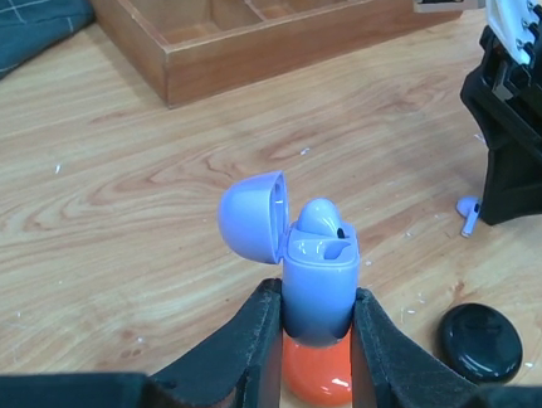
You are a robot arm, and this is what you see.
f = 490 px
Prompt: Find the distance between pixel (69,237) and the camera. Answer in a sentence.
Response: From the lens, pixel (69,237) is about 29.6 centimetres away.

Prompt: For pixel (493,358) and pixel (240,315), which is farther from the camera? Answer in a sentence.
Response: Between pixel (493,358) and pixel (240,315), the greater distance from the camera belongs to pixel (493,358).

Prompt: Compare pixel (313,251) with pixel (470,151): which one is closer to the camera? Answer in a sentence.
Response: Between pixel (313,251) and pixel (470,151), the lens is nearest to pixel (313,251).

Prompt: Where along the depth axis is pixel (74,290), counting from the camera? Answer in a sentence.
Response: The distance between the lens and pixel (74,290) is 27.3 centimetres.

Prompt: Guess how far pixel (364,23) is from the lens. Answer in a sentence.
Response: In camera coordinates, pixel (364,23) has a depth of 43.9 centimetres.

